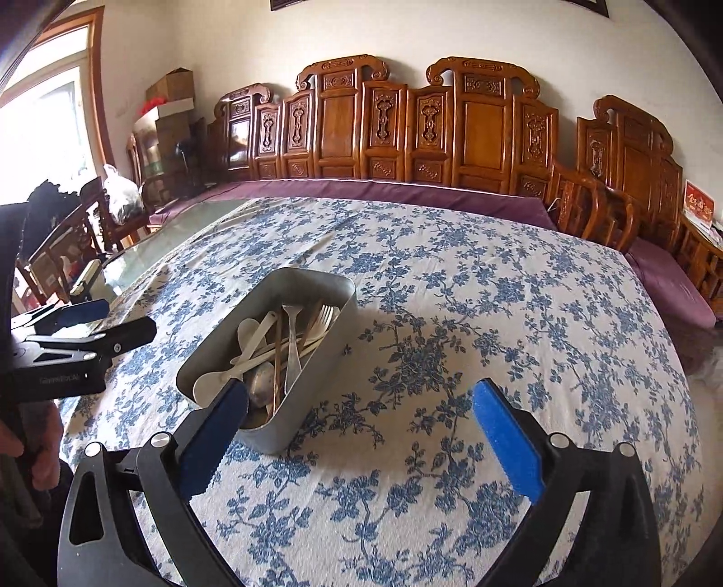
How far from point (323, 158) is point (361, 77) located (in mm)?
485

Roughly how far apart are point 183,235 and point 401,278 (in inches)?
24.41

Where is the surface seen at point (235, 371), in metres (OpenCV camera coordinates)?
(-0.127, 0.068, 0.259)

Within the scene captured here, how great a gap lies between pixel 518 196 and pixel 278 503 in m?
1.305

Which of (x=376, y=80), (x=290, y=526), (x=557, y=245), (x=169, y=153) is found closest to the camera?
(x=290, y=526)

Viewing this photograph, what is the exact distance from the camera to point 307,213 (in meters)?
0.644

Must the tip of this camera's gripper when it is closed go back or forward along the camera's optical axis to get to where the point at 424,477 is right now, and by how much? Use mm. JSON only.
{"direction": "forward", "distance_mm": 67}

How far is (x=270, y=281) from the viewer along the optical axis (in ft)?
1.135

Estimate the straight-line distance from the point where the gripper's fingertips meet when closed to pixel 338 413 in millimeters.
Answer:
141

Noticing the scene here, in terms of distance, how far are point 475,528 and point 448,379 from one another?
15.4cm

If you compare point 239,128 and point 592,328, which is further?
point 239,128

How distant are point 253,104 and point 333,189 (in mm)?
911

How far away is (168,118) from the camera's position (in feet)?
4.032

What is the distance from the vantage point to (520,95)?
797 mm

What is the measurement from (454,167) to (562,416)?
115.1 cm

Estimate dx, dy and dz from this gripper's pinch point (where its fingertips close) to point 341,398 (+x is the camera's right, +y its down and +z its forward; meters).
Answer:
(-0.019, 0.056, 0.134)

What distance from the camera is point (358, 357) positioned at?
0.303 meters

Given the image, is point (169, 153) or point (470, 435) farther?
point (169, 153)

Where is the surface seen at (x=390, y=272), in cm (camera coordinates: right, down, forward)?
(4.6, -5.0, 42.4)

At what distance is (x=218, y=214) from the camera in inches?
28.68

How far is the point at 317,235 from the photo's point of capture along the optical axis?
1.760 feet

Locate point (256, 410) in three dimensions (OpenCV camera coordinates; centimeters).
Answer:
(-10.3, 10.5, 25.0)

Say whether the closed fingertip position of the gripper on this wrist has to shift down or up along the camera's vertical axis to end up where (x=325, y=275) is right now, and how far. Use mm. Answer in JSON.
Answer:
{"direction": "up", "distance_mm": 72}

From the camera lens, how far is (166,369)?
295mm

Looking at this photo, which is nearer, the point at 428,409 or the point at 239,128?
the point at 428,409

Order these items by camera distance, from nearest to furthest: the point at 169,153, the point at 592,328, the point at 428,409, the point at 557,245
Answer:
1. the point at 428,409
2. the point at 592,328
3. the point at 557,245
4. the point at 169,153

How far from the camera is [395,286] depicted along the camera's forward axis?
1.298 feet
